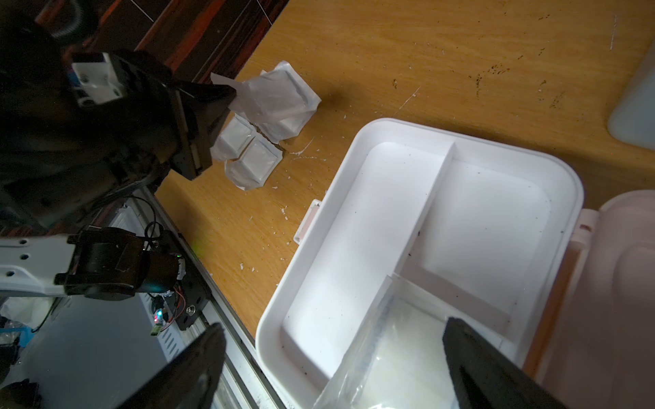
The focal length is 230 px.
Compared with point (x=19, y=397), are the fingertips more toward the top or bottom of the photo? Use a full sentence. The fingertips are nearer the top of the photo than point (x=19, y=397).
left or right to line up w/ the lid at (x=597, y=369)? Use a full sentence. To reach the lid at (x=597, y=369), the hand has to go right.
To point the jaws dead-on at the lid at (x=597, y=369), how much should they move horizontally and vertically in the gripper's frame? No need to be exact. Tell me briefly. Go 15 cm right and 5 cm down.
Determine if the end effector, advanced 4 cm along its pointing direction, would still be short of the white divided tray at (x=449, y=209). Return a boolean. true
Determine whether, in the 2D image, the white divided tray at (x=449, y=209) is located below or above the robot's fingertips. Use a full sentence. In the 2D image, the white divided tray at (x=449, y=209) is above the robot's fingertips.
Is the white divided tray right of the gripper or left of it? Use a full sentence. In the photo, the white divided tray is found to the right of the gripper.
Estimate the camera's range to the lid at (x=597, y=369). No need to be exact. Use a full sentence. The lid at (x=597, y=369) lies at roughly 13 cm from the camera.
